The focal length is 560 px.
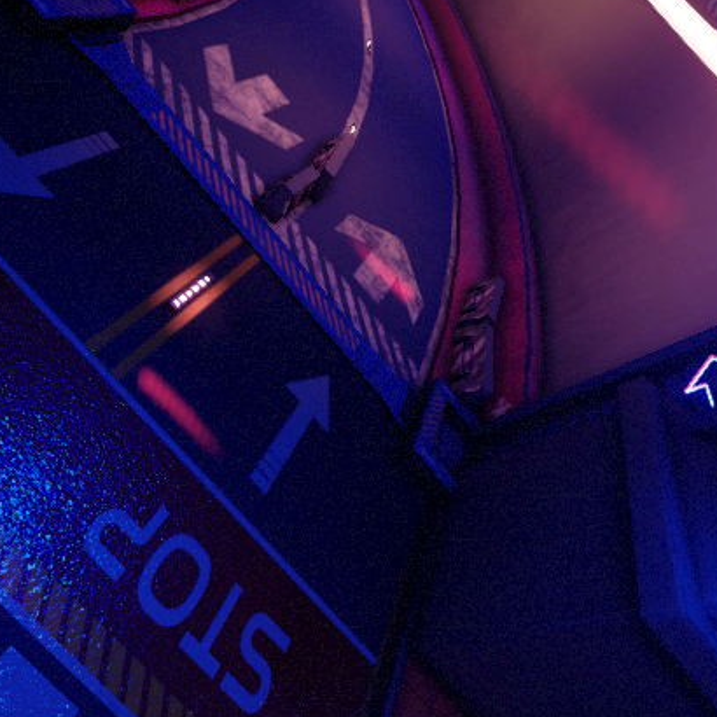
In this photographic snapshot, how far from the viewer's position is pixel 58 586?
558 cm

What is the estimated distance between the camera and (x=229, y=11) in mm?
14103

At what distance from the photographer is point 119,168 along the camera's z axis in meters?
8.71

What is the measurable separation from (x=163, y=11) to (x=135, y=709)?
504 inches

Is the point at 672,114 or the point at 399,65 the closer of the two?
the point at 672,114

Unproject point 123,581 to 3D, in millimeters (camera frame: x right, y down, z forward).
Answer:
(-2653, 2475, 6104)

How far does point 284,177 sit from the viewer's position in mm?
12393

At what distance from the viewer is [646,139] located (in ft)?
60.8

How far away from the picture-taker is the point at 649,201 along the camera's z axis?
16535mm

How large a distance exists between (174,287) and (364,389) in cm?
431

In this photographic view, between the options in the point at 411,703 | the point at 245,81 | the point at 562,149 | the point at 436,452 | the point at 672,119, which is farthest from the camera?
the point at 562,149

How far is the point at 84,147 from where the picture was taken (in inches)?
328

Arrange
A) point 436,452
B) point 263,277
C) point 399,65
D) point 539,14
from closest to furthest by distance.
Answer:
point 263,277
point 436,452
point 399,65
point 539,14

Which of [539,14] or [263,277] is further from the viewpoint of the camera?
[539,14]

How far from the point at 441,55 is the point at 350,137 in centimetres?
1828

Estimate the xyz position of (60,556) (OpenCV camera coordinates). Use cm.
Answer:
(-318, 209, 571)

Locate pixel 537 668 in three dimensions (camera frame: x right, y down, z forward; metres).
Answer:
(2.29, 4.07, 7.94)

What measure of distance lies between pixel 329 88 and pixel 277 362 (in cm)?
1089

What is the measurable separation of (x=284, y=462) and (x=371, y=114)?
13567mm

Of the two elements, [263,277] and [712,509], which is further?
[263,277]

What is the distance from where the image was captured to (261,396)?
8.91 m

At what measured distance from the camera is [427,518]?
1077 cm

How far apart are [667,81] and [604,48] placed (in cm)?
456
